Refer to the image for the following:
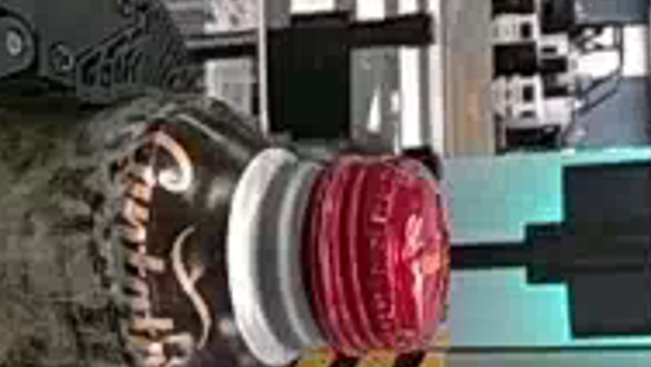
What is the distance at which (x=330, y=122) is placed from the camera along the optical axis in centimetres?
213.5

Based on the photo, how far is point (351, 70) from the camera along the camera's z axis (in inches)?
85.81

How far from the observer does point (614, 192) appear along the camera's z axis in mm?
1354

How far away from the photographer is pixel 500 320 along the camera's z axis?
2.014m

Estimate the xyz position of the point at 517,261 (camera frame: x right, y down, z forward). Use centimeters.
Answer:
(34.3, 13.8, 129.6)

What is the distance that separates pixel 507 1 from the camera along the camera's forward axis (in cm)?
827.1

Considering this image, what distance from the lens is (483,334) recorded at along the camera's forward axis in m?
2.025

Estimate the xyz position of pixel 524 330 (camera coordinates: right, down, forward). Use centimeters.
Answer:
(55.0, 40.5, 199.1)

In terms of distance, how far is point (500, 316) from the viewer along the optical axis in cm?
201.4

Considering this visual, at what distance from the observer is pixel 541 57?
316.27 inches

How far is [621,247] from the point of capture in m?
1.246
